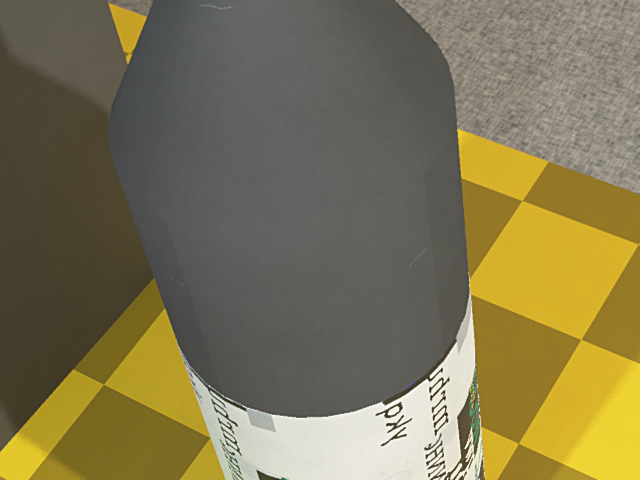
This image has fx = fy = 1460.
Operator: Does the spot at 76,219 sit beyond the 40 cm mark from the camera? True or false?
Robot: true
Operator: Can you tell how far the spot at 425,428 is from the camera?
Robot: 42.4 cm
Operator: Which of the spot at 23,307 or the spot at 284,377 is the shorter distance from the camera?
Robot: the spot at 284,377
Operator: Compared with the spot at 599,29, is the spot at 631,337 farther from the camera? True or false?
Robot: false
